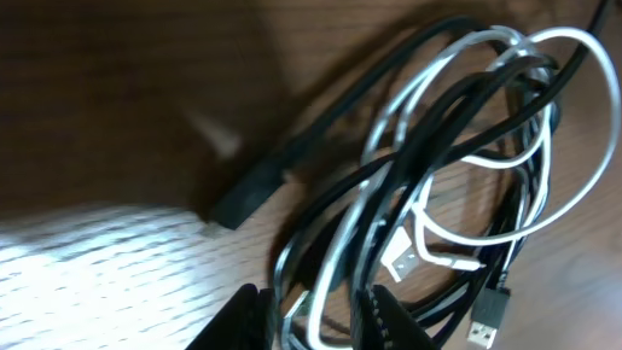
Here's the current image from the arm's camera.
How far into the scene is point (371, 36), counting from the camera in centimeters? A rough figure will do. Reply in plain English.
Answer: Estimated at 12 centimetres.
Report the depth value at point (545, 44). In centimeters, please. A rough figure will do. Reply in plain English.
Answer: Maybe 16 centimetres.
Estimate the distance from the camera to point (195, 108). In centimeters, please. A rough figure will do. Reply in plain English.
Answer: Roughly 10 centimetres from the viewpoint.
Tell me the distance from the viewpoint to point (280, 104). In centimeters, please. A rough figure will do. Reply in plain English.
Answer: Looks like 11 centimetres.
From where this photo was taken, how far away is point (289, 147) in centimeters? A rough figure will do. Reply in plain English.
Answer: Close to 11 centimetres.
